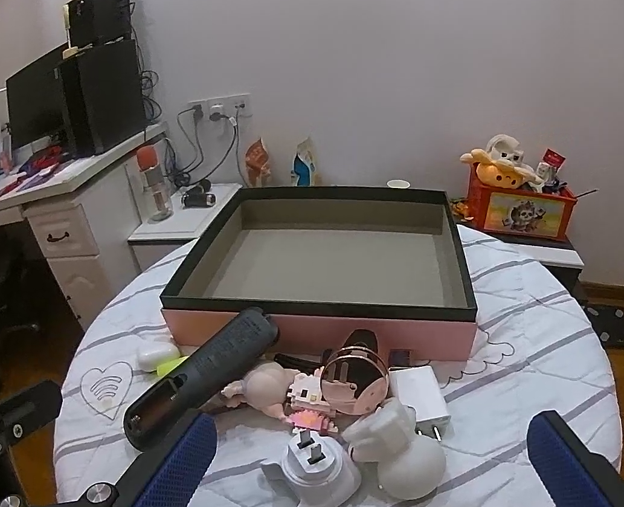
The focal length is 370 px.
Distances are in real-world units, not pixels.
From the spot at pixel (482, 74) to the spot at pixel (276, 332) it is 115.5 centimeters.
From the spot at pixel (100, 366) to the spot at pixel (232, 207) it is 26.2 centimeters.
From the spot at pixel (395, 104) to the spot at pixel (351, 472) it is 118.5 centimeters.
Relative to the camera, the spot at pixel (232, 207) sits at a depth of 49.3 centimeters.
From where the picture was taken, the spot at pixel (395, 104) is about 117.0 centimeters away.
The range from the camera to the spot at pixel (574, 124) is 102.2 centimeters.
